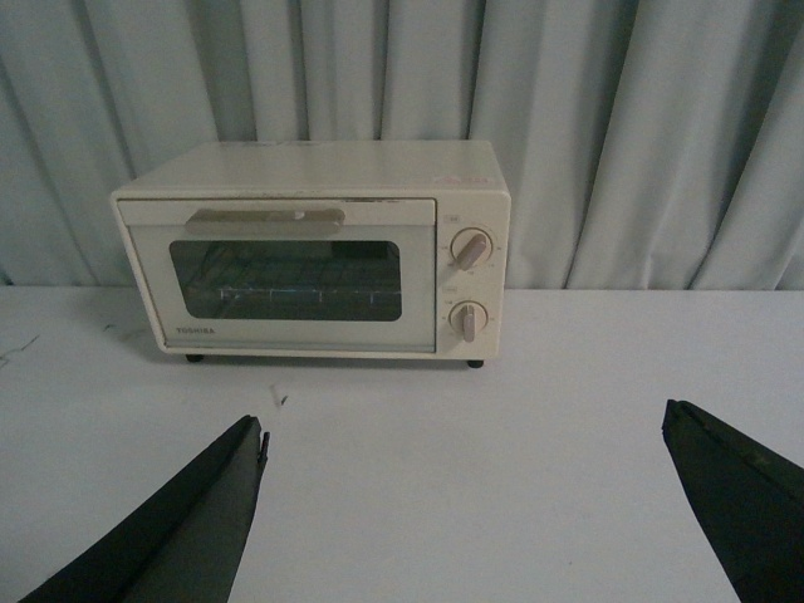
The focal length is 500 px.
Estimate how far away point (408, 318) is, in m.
0.453
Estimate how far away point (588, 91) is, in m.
0.499
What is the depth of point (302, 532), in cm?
37.2
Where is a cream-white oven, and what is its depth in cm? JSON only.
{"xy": [328, 214], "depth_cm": 40.6}
